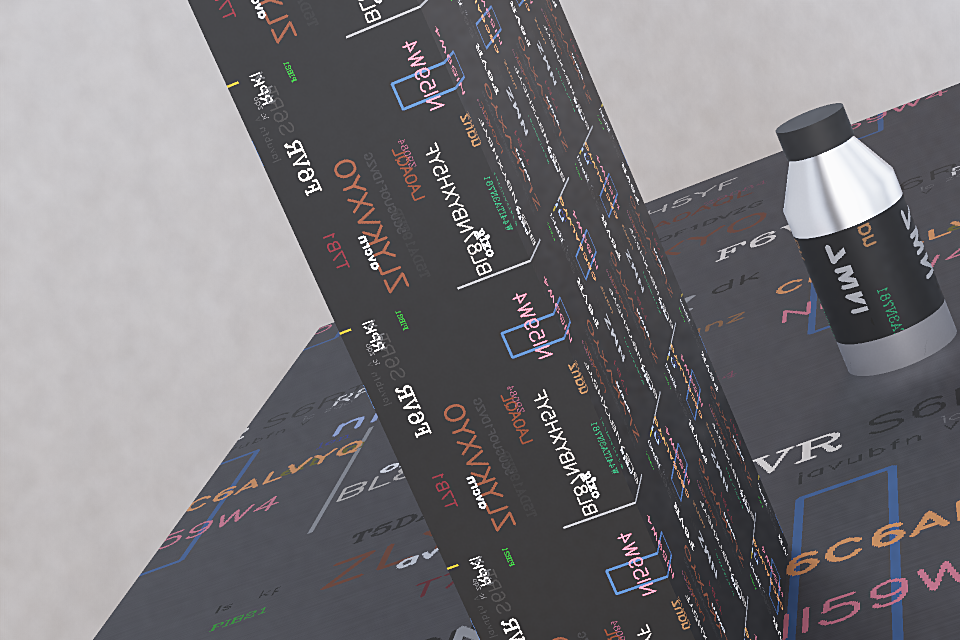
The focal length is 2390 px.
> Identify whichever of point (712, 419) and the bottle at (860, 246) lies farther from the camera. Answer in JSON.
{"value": "bottle at (860, 246)"}
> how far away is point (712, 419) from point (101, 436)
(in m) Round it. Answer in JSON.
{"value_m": 2.9}
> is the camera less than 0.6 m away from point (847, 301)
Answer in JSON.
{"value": false}
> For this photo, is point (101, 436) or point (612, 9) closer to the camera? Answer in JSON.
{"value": "point (101, 436)"}
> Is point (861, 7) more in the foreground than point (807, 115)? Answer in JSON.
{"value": false}
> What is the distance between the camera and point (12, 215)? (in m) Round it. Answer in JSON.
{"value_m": 3.6}
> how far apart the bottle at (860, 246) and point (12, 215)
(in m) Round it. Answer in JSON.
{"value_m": 2.7}
